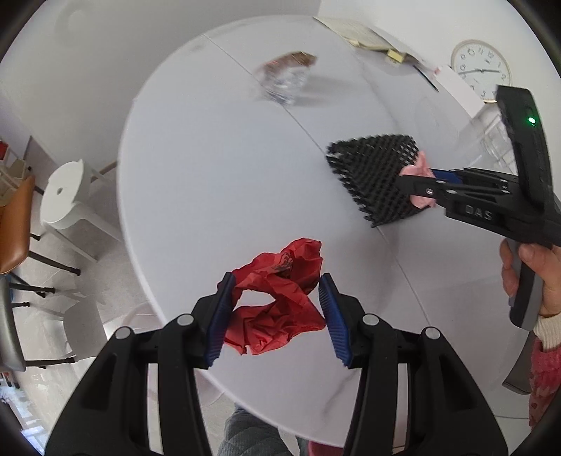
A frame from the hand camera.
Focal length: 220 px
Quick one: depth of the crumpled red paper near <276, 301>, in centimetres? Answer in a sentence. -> I'd estimate 9.9 centimeters.
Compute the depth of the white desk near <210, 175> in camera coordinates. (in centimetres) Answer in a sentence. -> I'd say 22.1 centimeters.
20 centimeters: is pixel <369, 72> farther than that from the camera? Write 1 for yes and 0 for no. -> 1
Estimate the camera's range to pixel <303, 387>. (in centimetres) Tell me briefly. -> Somewhere near 16.0 centimeters.
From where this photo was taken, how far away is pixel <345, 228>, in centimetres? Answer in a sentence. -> I'd estimate 21.8 centimeters.
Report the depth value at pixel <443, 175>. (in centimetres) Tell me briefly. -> 16.3 centimeters or so.
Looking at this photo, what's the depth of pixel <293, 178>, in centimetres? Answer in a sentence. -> I'd estimate 23.2 centimeters.
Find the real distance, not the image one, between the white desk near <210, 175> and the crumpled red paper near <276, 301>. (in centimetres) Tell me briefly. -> Around 17.0 centimeters.
